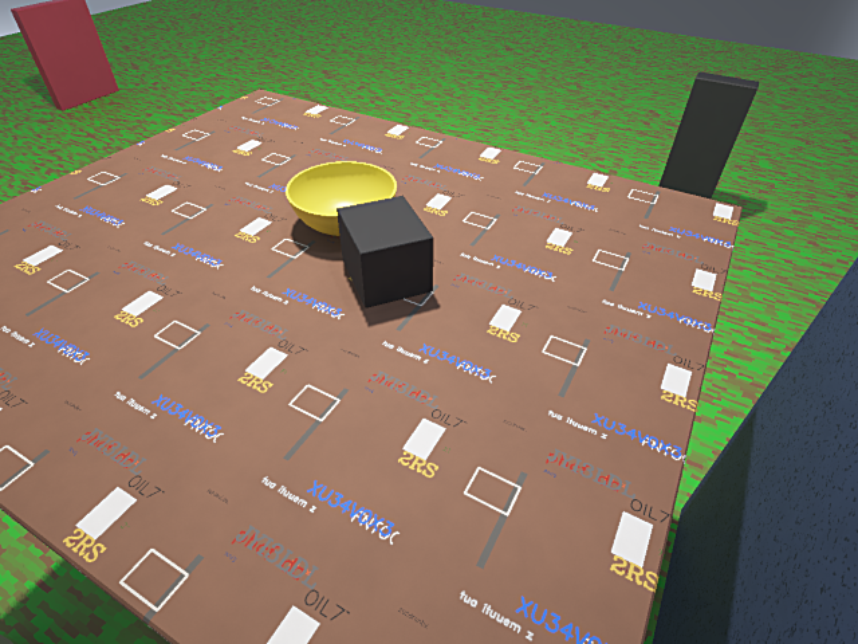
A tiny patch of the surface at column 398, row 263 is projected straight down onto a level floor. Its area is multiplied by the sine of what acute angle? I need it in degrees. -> About 0°.
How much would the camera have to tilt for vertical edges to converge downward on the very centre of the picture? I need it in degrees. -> About 47°.
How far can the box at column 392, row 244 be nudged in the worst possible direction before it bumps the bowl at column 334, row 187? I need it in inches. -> About 0.5 inches.
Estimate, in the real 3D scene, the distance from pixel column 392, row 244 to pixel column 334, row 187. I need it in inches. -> About 9.2 inches.
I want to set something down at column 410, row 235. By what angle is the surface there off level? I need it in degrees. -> About 2°.
